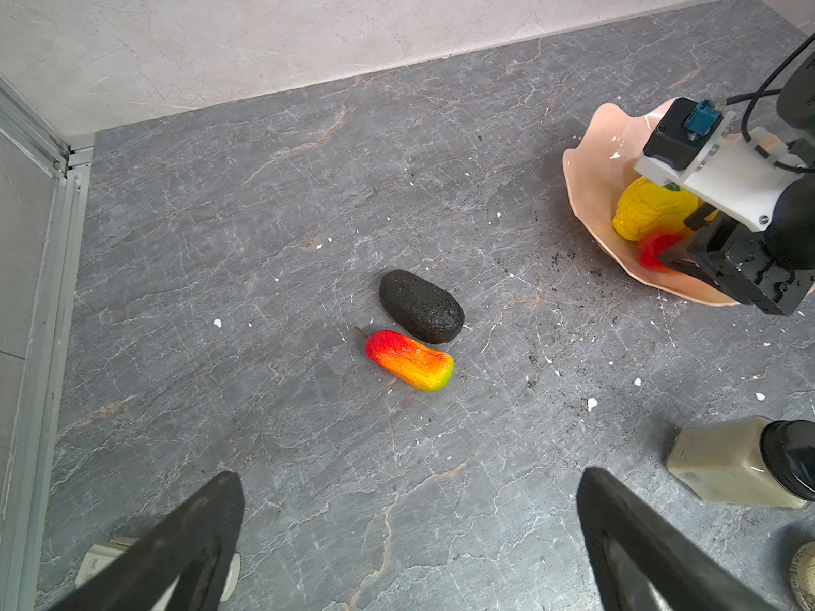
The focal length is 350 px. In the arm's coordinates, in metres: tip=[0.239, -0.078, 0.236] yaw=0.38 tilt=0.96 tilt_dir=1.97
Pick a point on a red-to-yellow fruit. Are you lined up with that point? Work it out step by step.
Red-to-yellow fruit: pixel (424, 367)
Going straight down, the gripper lands at: (415, 498)
Error right in the image ≈ 0.010 m
Error up in the image ≈ 0.097 m
Image right, in the arm's axes = (cos(yaw), sin(yaw)) = (cos(0.38), sin(0.38)) = (0.929, 0.371)
Image up, in the arm's axes = (-sin(yaw), cos(yaw)) = (-0.371, 0.929)
Move = error right × image right + error up × image up = 0.010 × (0.929, 0.371) + 0.097 × (-0.371, 0.929) = (-0.027, 0.094) m
Target = tip + move = (0.239, -0.078) + (-0.027, 0.094) = (0.212, 0.016) m
Distance to move = √((-0.027)² + 0.094²) = 0.098 m
Lined up (within 0.02 m)? 0.098 ≥ 0.02, so no
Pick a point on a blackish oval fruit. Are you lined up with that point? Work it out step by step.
Blackish oval fruit: pixel (424, 308)
Going straight down, the gripper lands at: (415, 498)
Error right in the image ≈ 0.011 m
Error up in the image ≈ 0.145 m
Image right, in the arm's axes = (cos(yaw), sin(yaw)) = (cos(0.38), sin(0.38)) = (0.929, 0.371)
Image up, in the arm's axes = (-sin(yaw), cos(yaw)) = (-0.371, 0.929)
Move = error right × image right + error up × image up = 0.011 × (0.929, 0.371) + 0.145 × (-0.371, 0.929) = (-0.044, 0.139) m
Target = tip + move = (0.239, -0.078) + (-0.044, 0.139) = (0.195, 0.061) m
Distance to move = √((-0.044)² + 0.139²) = 0.146 m
Lined up (within 0.02 m)? 0.146 ≥ 0.02, so no
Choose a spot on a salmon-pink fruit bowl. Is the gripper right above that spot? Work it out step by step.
Salmon-pink fruit bowl: pixel (599, 173)
Going straight down, the gripper lands at: (415, 498)
Error right in the image ≈ 0.228 m
Error up in the image ≈ 0.320 m
Image right, in the arm's axes = (cos(yaw), sin(yaw)) = (cos(0.38), sin(0.38)) = (0.929, 0.371)
Image up, in the arm's axes = (-sin(yaw), cos(yaw)) = (-0.371, 0.929)
Move = error right × image right + error up × image up = 0.228 × (0.929, 0.371) + 0.320 × (-0.371, 0.929) = (0.093, 0.382) m
Target = tip + move = (0.239, -0.078) + (0.093, 0.382) = (0.332, 0.304) m
Distance to move = √(0.093² + 0.382²) = 0.393 m
Lined up (within 0.02 m)? 0.393 ≥ 0.02, so no
